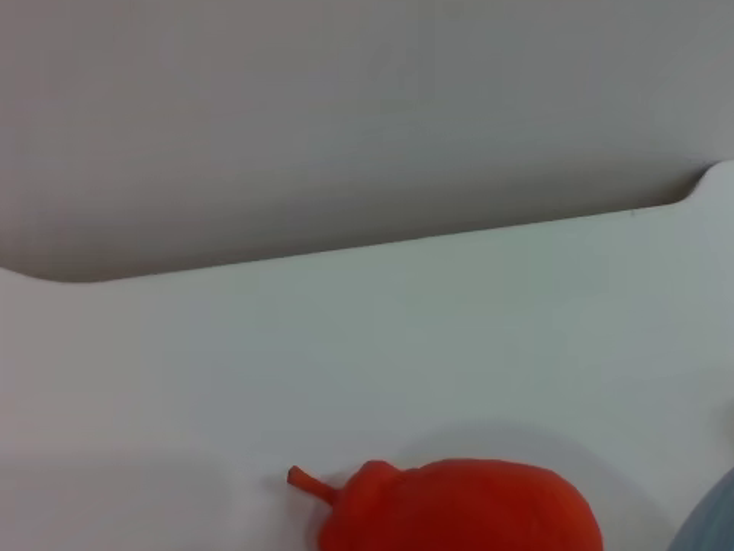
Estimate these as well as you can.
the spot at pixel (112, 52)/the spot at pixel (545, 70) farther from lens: The spot at pixel (545, 70).
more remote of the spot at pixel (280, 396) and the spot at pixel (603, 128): The spot at pixel (603, 128).
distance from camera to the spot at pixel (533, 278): 41.8 centimeters.
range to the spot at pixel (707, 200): 49.1 centimeters.
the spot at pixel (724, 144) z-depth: 49.5 centimeters.
